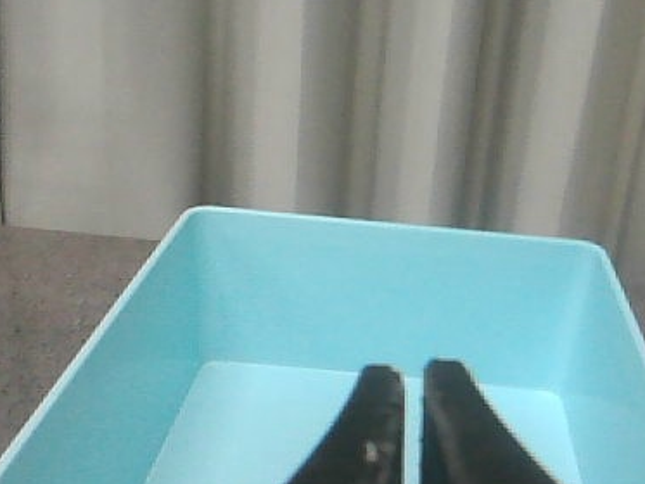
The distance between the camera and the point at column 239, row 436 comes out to 18.7 in.
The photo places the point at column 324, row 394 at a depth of 20.2 in.
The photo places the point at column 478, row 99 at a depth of 25.2 in.
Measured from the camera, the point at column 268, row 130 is 25.9 in away.
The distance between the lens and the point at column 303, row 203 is 26.4 in.
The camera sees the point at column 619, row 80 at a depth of 24.3 in.
